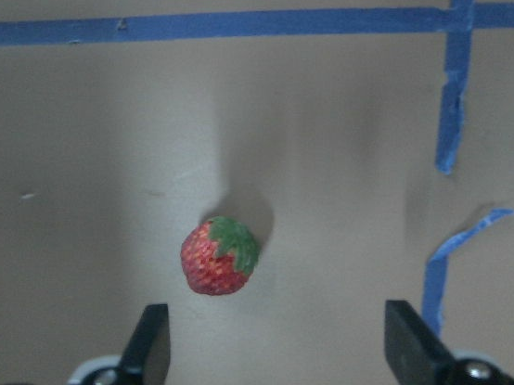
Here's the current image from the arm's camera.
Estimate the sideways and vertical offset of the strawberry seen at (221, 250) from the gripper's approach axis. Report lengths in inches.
Move 0.8 inches left and 0.9 inches up.
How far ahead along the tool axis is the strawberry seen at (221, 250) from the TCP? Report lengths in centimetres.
Roughly 1.3 centimetres.
